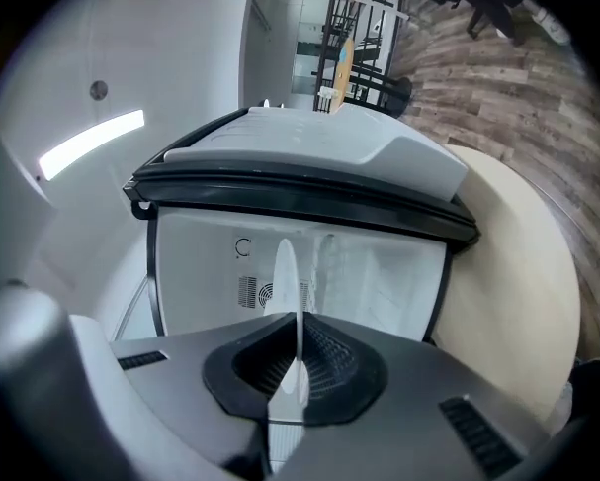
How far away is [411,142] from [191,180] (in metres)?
0.213

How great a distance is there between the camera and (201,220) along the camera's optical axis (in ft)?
0.545

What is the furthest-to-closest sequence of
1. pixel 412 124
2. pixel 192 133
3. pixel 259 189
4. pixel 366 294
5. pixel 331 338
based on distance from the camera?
1. pixel 412 124
2. pixel 366 294
3. pixel 192 133
4. pixel 259 189
5. pixel 331 338

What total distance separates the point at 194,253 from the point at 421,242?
356 millimetres

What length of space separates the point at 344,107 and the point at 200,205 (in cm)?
40.6

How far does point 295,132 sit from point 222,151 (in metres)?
0.170

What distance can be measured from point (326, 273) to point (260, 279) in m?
0.172

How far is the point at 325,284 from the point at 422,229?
276mm

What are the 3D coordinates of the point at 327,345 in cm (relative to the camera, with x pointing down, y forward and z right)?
(5.9, 7.2, 1.5)

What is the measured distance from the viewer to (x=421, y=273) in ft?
0.677

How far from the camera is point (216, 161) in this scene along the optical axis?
121mm

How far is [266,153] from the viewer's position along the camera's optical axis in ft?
0.414

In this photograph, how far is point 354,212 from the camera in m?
0.133

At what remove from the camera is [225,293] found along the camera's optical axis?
13.93 inches

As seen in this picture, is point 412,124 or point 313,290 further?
point 412,124

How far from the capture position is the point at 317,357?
0.079 meters

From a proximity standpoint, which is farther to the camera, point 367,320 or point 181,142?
point 367,320

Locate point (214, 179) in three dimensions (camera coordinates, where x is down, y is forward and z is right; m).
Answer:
(-0.055, 0.119, -0.078)

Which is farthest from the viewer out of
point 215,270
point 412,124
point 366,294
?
point 412,124

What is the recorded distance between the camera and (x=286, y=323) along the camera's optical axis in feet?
0.284

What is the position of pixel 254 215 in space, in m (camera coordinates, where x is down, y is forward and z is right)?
(-0.028, 0.161, -0.051)

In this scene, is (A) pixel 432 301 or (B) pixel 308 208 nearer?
(B) pixel 308 208

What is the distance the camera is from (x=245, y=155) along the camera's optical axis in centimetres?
12.6
